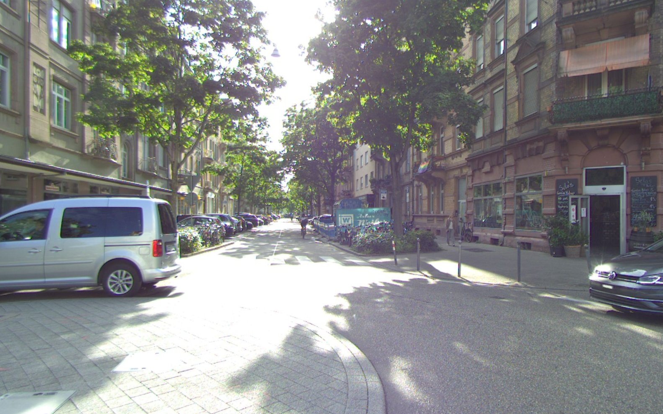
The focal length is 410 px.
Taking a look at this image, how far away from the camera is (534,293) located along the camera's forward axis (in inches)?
314

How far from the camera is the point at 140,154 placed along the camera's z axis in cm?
2950

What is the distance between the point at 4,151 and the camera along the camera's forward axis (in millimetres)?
15320

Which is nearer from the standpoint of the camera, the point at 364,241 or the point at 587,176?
the point at 587,176

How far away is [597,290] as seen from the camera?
248 inches

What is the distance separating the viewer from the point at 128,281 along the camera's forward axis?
7554 mm

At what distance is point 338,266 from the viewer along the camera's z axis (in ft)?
40.2

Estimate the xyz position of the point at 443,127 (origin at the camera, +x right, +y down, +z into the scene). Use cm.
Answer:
(729, -497, 2642)

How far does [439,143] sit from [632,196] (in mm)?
15114

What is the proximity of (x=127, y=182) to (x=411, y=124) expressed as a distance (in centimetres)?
1662

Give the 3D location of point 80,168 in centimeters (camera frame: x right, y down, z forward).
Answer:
(-1052, -155, 1788)

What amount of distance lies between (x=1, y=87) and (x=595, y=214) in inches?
988

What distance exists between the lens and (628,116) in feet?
42.3

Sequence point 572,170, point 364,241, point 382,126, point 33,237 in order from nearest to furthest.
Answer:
point 33,237, point 572,170, point 364,241, point 382,126

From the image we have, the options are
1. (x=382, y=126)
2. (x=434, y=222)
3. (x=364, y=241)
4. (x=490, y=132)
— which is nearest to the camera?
(x=364, y=241)

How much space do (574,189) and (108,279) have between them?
14.8m

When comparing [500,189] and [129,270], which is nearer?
[129,270]

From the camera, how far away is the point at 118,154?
2522cm

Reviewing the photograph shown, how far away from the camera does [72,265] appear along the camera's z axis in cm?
744

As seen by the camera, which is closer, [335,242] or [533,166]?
[533,166]

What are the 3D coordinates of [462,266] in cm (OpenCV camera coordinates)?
(389, 169, 1199)

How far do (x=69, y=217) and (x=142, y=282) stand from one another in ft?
5.50

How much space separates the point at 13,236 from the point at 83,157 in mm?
15509
